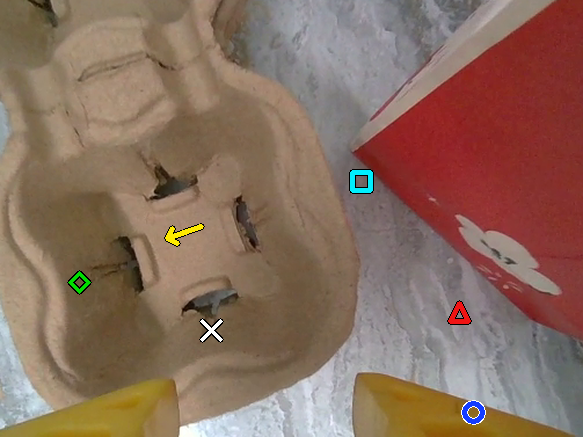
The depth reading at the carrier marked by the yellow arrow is 7.0 inches.
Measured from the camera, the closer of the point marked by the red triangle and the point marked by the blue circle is the point marked by the blue circle.
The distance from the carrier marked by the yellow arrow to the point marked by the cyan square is 3.4 inches.
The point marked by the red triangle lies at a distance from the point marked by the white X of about 4.3 inches.
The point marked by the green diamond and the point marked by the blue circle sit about 4.8 inches from each other.
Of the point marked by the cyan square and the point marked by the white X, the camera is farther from the point marked by the cyan square.
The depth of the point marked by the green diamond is 5.7 inches.
